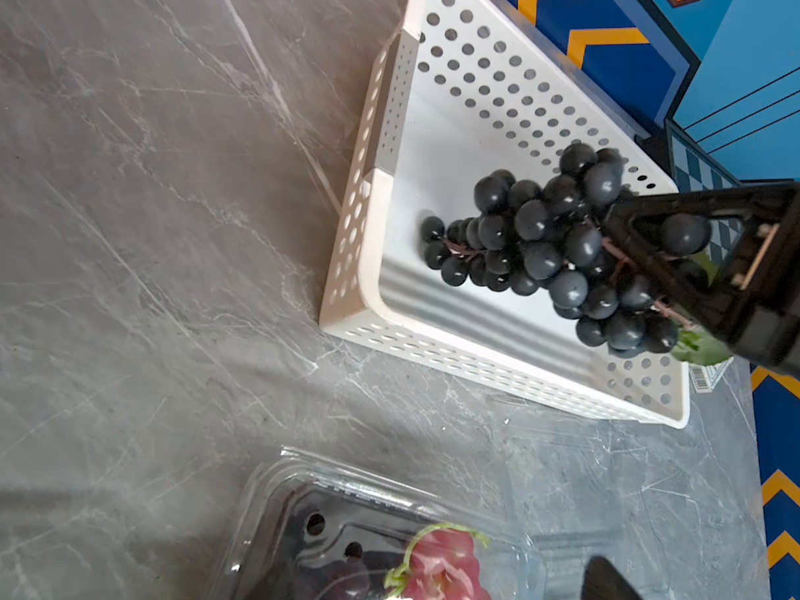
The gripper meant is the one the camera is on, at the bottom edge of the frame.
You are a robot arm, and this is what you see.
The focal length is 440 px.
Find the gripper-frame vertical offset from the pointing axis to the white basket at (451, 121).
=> Up: 7.0 cm.
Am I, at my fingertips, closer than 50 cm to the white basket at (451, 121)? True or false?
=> True.
